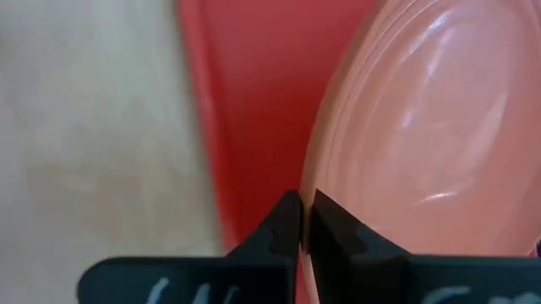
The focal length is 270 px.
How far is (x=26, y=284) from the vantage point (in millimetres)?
134

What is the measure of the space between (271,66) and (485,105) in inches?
5.13

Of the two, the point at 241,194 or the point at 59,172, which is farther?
the point at 241,194

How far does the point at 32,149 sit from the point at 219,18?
0.128 meters

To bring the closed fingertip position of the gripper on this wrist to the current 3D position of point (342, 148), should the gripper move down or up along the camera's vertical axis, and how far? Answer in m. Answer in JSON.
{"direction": "up", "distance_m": 0.021}

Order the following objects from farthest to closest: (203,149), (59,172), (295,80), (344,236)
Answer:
1. (295,80)
2. (203,149)
3. (59,172)
4. (344,236)

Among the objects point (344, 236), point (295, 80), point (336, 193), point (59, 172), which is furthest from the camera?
point (295, 80)

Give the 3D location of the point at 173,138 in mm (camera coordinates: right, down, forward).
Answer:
(-60, -9, 166)

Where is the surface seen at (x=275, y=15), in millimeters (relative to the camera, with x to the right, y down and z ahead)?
(3, -99, 196)

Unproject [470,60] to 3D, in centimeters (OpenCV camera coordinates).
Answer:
(9.8, -4.6, 13.3)

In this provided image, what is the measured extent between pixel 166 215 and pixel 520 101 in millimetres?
214

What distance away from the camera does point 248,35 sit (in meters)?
0.186

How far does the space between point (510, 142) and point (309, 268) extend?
0.149 meters

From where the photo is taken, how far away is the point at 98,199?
5.83 inches

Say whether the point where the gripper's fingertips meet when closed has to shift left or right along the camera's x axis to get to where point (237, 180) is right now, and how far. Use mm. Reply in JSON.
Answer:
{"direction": "left", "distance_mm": 33}

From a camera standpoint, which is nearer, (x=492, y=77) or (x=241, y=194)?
(x=492, y=77)

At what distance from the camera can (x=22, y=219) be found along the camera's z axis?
0.133 m

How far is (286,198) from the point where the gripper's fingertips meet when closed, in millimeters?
17

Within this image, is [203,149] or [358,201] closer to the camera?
[358,201]

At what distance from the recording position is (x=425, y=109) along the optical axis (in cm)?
13.0

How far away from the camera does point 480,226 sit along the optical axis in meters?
0.162

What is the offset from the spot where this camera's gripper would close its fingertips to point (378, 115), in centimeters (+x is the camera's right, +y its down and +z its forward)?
(3.7, -3.5, 1.2)

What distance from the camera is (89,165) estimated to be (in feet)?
0.478

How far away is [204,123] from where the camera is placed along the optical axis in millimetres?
153

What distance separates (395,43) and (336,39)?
11.9 centimetres

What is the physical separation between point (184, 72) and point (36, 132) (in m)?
0.082

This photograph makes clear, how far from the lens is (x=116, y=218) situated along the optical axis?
152mm
